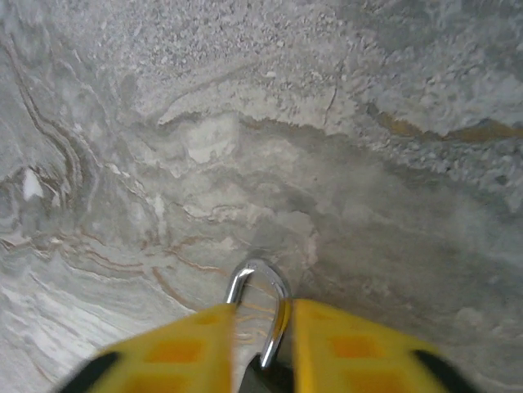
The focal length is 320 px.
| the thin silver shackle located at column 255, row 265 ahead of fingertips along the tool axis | 1.9 cm |
